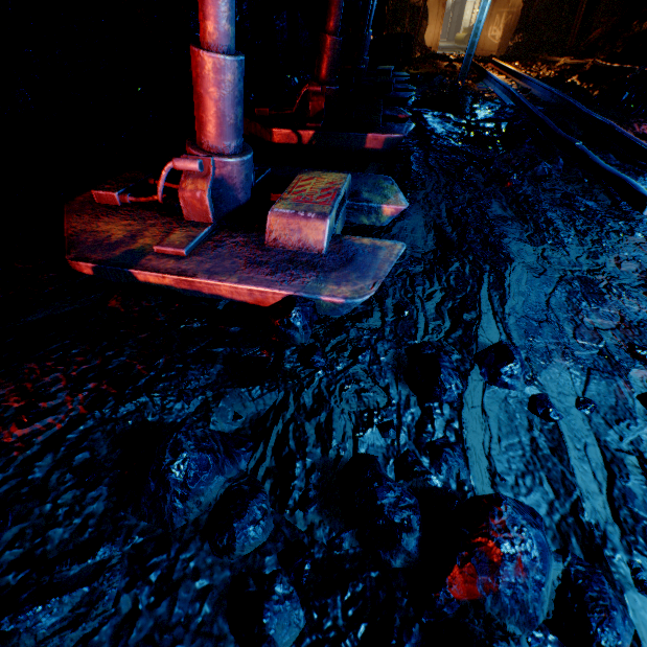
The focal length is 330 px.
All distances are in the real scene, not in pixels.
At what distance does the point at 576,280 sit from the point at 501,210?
95 centimetres

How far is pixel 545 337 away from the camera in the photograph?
1.57 metres

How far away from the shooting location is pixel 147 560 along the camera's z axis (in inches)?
32.3

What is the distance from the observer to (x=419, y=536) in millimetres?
896

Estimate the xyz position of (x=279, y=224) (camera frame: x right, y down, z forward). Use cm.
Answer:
(-24, -54, 181)

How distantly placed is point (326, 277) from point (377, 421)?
74cm

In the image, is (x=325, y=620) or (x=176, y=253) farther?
(x=176, y=253)

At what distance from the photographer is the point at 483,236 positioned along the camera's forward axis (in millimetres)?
2248

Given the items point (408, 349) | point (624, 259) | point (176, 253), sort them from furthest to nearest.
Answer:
1. point (624, 259)
2. point (176, 253)
3. point (408, 349)

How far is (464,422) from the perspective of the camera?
1.18m

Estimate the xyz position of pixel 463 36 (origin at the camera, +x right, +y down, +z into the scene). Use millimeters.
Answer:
(12641, -25930, 29987)

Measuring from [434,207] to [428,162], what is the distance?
48.7 inches

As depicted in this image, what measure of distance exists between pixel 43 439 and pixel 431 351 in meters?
1.33

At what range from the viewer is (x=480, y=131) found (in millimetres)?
4808

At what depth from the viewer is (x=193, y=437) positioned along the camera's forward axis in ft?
3.22

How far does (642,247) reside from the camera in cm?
226

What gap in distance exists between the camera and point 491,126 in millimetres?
4912

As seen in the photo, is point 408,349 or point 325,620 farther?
point 408,349

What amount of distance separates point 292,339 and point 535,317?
4.03 feet

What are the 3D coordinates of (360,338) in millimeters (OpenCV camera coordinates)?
(162, 64, 1473)

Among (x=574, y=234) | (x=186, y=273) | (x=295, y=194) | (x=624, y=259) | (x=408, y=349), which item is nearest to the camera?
(x=408, y=349)

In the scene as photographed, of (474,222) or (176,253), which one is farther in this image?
(474,222)

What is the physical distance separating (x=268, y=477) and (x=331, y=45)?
180 inches
